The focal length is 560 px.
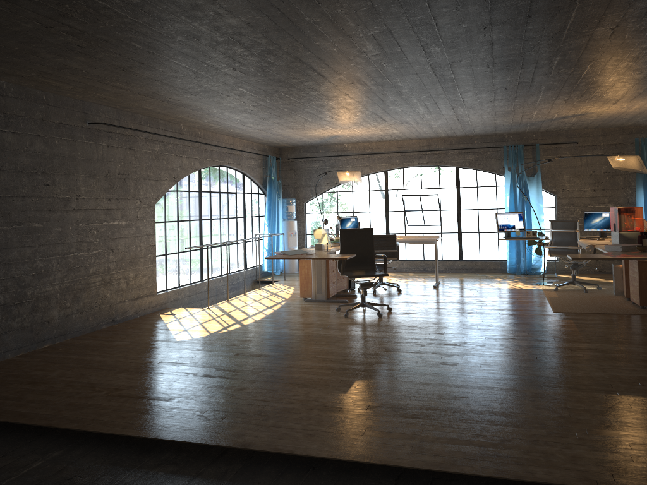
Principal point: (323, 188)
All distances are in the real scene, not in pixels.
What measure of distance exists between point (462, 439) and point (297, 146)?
8.62 metres

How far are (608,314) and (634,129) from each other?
4581 millimetres

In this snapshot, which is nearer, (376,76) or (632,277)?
(376,76)

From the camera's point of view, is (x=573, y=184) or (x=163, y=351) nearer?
(x=163, y=351)

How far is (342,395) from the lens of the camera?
381 centimetres

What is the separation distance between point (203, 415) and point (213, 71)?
9.33ft

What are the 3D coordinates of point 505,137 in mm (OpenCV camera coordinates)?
(3296, -914, 10118)

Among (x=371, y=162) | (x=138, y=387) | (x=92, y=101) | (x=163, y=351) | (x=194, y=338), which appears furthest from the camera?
(x=371, y=162)

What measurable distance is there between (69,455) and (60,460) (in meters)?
0.06

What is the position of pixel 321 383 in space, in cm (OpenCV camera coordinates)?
(-1, 143, 409)

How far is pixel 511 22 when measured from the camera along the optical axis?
3.80 meters

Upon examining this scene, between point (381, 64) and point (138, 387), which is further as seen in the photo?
point (381, 64)

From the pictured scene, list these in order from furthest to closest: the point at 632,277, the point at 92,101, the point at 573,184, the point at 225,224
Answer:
the point at 225,224 > the point at 573,184 > the point at 632,277 > the point at 92,101

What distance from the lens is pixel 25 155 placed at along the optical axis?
5.29 m

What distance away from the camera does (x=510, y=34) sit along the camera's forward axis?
4.08 meters

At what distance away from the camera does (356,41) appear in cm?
414

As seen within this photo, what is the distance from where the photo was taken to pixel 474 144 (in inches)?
404

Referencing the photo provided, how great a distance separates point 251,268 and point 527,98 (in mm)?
5691

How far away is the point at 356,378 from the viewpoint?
4.17m

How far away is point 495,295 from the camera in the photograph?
25.2ft

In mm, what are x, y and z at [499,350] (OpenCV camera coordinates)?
(1528, 1411, 4842)

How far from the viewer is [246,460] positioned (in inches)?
120

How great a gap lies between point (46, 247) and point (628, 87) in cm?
637
